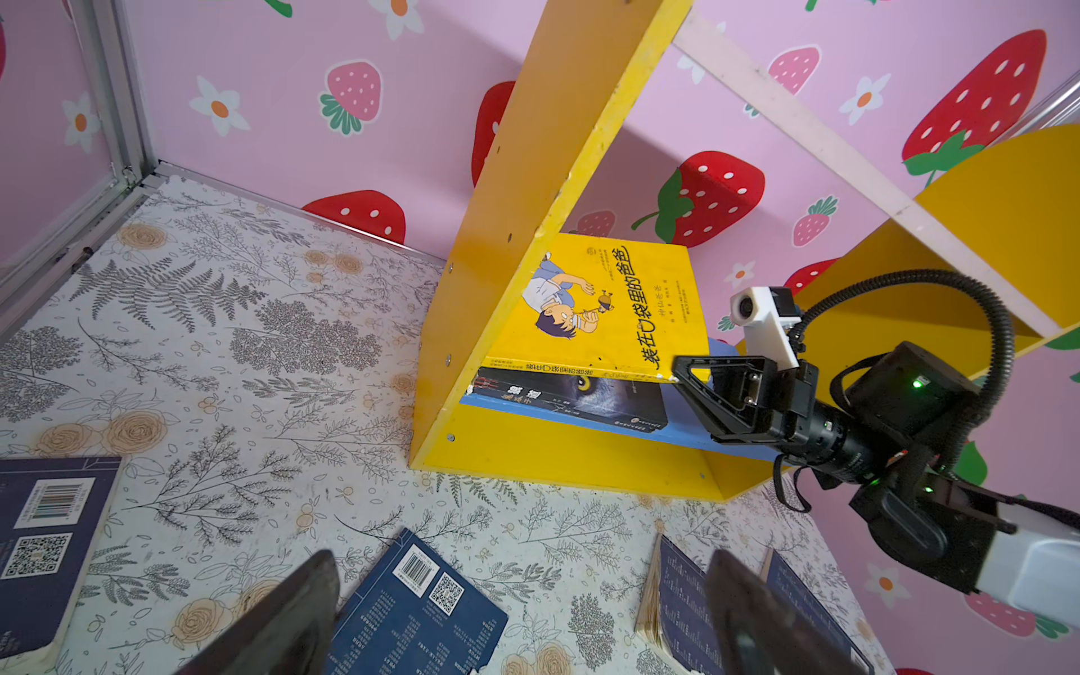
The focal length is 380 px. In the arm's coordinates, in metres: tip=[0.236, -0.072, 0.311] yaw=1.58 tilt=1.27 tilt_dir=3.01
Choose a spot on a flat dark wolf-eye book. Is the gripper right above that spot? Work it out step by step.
Flat dark wolf-eye book: pixel (584, 391)
Spot straight below the gripper: below the image
Gap right in the image ≈ 0.128 m
Gap up in the image ≈ 0.194 m
Image right, in the arm's axes = (cos(yaw), sin(yaw)) = (cos(1.58), sin(1.58)) = (-0.009, 1.000)
Image up, in the arm's axes = (-sin(yaw), cos(yaw)) = (-1.000, -0.009)
Move = gap right × image right + gap up × image up = 0.128 × (-0.009, 1.000) + 0.194 × (-1.000, -0.009) = (-0.195, 0.126) m
Target = tip + move = (0.236, -0.072) + (-0.195, 0.126) = (0.041, 0.054) m
Length of the move = √((-0.195)² + 0.126²) = 0.232 m
Lined up (within 0.02 m)? 0.232 ≥ 0.02, so no
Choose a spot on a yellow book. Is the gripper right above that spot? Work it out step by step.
Yellow book: pixel (608, 304)
Spot straight below the gripper: below the image
Gap right in the image ≈ 0.127 m
Gap up in the image ≈ 0.252 m
Image right, in the arm's axes = (cos(yaw), sin(yaw)) = (cos(1.58), sin(1.58)) = (-0.009, 1.000)
Image up, in the arm's axes = (-sin(yaw), cos(yaw)) = (-1.000, -0.009)
Move = gap right × image right + gap up × image up = 0.127 × (-0.009, 1.000) + 0.252 × (-1.000, -0.009) = (-0.253, 0.125) m
Target = tip + move = (0.236, -0.072) + (-0.253, 0.125) = (-0.017, 0.053) m
Length of the move = √((-0.253)² + 0.125²) = 0.282 m
Lined up (within 0.02 m)? 0.282 ≥ 0.02, so no
